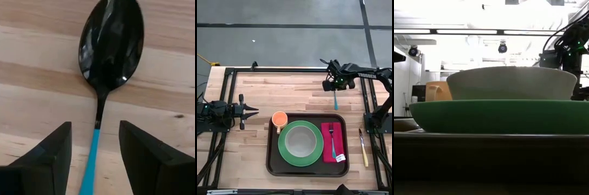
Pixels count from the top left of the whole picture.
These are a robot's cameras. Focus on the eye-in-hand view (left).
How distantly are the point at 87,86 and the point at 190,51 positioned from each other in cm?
8.1

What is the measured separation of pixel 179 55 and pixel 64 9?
0.300 feet

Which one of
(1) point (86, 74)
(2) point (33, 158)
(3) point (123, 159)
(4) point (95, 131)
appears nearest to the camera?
(2) point (33, 158)

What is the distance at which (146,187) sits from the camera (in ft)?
0.236

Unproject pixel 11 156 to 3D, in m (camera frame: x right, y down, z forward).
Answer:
(-0.078, 0.054, 0.151)

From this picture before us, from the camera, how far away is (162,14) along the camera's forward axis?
0.130 metres

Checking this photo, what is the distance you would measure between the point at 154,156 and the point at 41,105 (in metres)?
0.102

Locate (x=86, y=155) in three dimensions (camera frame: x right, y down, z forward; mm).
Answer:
(-10, 52, 154)

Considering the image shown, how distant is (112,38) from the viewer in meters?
0.111

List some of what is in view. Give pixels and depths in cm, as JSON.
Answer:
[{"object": "blue-handled black spoon", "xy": [109, 48], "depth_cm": 11.4}]

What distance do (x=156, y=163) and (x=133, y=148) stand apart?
0.019m

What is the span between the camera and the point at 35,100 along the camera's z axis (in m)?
0.140

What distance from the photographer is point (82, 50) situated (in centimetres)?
11.4

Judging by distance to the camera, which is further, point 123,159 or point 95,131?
point 95,131

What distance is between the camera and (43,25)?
126 millimetres

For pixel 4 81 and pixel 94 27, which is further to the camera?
pixel 4 81

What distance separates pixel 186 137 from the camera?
0.155 metres

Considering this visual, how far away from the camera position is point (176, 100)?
14.6 cm
